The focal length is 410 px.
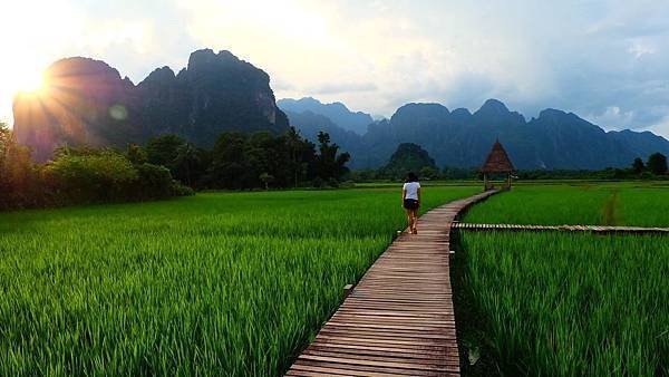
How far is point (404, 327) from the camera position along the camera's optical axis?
3.36m

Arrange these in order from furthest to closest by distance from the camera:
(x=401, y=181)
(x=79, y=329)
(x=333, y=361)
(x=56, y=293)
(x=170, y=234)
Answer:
1. (x=401, y=181)
2. (x=170, y=234)
3. (x=56, y=293)
4. (x=79, y=329)
5. (x=333, y=361)

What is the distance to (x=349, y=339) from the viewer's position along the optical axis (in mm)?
3100

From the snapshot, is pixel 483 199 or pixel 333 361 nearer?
pixel 333 361

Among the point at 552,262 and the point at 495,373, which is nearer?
the point at 495,373

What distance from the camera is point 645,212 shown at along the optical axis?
13.6 m

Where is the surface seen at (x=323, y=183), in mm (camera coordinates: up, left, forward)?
(660, 1393, 54094)

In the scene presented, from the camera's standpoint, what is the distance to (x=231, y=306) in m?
3.91

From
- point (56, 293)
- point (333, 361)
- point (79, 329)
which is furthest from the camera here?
point (56, 293)

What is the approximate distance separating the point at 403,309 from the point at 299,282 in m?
1.30

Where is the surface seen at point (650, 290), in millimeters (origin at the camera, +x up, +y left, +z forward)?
(-1086, -3365, 4379)

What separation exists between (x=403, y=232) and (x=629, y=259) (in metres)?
4.22

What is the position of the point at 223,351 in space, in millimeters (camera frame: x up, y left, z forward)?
(-1118, 760, 2816)

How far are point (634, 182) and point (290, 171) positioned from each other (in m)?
40.3

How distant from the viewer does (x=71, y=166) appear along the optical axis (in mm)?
21297

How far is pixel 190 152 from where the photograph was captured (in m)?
52.4

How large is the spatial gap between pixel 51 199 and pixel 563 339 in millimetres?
23141

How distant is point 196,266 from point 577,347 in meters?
4.65

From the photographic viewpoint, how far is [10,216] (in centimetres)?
1486

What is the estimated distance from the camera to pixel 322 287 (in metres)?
4.61

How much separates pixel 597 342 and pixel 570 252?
4281 millimetres

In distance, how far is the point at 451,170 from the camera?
7575cm

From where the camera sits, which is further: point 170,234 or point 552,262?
point 170,234
